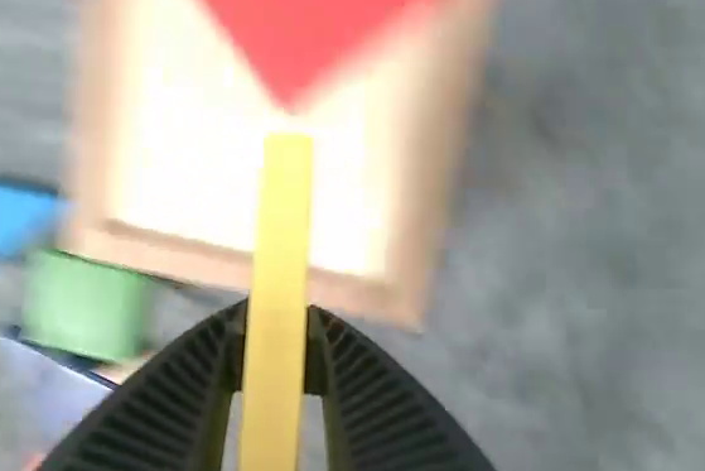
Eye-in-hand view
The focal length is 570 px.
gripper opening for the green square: 4.3 cm.
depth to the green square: 20.9 cm.
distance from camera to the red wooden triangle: 17.4 cm.
